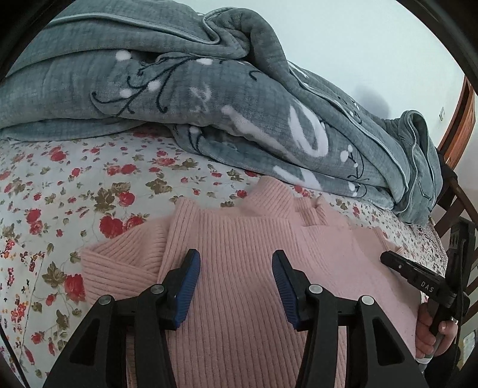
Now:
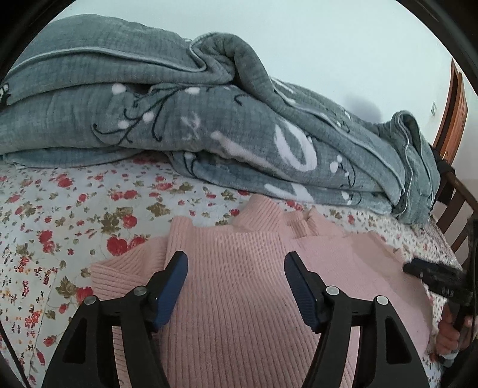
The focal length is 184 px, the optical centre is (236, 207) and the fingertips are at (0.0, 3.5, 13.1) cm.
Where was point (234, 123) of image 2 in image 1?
[247, 98]
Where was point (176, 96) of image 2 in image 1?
[186, 66]
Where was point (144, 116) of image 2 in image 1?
[149, 84]
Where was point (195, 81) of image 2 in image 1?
[207, 53]
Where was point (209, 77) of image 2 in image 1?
[222, 50]
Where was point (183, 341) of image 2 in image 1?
[186, 343]
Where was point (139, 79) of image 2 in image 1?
[147, 46]
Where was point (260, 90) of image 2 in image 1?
[275, 69]
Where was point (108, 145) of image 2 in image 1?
[107, 115]
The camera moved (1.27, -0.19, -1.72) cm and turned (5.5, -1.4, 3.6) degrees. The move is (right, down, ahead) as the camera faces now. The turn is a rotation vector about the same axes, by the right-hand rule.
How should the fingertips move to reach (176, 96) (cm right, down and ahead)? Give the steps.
Match in image 1: (186, 66)
Lens distortion: too large to triangulate
Depth ≈ 18.7 cm
Right of the camera ≈ -7.4 cm
Down from the camera ≈ -13.5 cm
Offset = (right, down, depth) - fingertips = (-7.4, -13.5, 18.7) - (0.0, 3.5, 13.1) = (-7.4, -17.0, 5.6) cm
Would closing now pinch that exact spot? no
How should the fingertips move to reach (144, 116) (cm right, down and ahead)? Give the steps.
Match in image 1: (149, 84)
Lens distortion: too large to triangulate
Depth ≈ 18.3 cm
Right of the camera ≈ -11.2 cm
Down from the camera ≈ -11.1 cm
Offset = (right, down, depth) - fingertips = (-11.2, -11.1, 18.3) - (0.0, 3.5, 13.1) = (-11.2, -14.6, 5.2) cm
Would closing now pinch that exact spot? no
